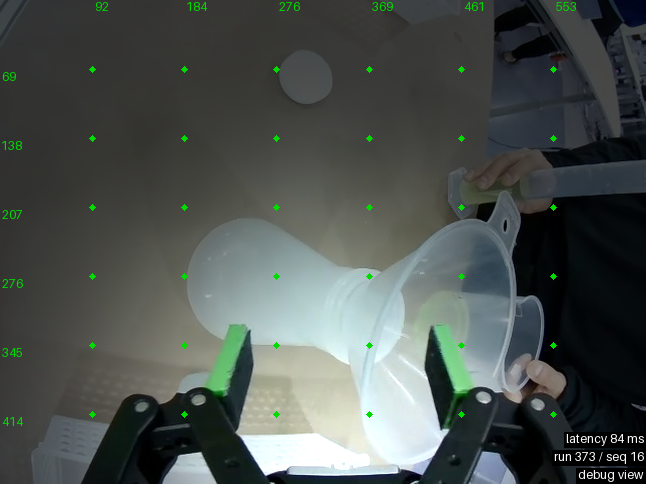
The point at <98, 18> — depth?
22.2 centimeters.
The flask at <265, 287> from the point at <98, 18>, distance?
28.4 centimeters.
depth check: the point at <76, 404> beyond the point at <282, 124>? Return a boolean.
False
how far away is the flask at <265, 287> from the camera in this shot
31.6 centimeters.
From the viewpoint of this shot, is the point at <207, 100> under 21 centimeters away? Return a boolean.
False
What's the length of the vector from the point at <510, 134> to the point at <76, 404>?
272.0 centimeters.
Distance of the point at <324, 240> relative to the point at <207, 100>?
17.1 centimeters.
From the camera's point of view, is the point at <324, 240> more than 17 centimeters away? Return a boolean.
True
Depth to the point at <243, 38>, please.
29.8 centimeters.
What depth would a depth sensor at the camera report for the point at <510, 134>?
227.3 centimeters.
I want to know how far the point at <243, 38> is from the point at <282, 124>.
9.3 centimeters.
